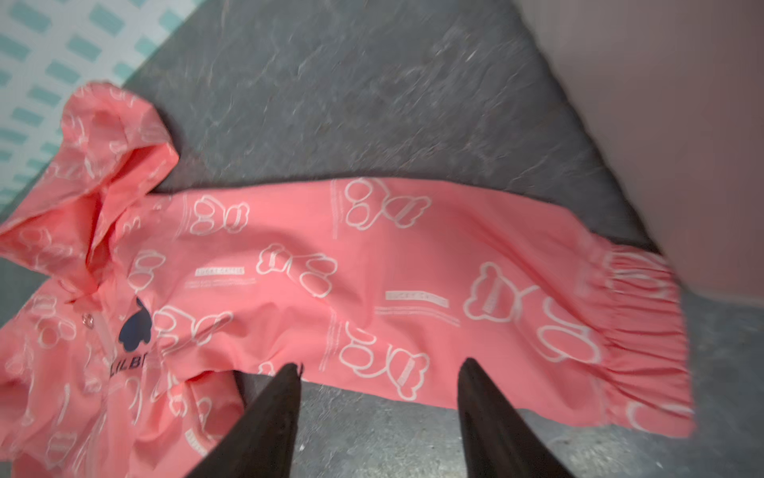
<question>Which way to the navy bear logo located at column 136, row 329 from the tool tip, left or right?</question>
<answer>left</answer>
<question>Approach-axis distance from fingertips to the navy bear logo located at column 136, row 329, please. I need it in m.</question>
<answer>0.129 m</answer>
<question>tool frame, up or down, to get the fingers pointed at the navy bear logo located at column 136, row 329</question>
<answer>down</answer>
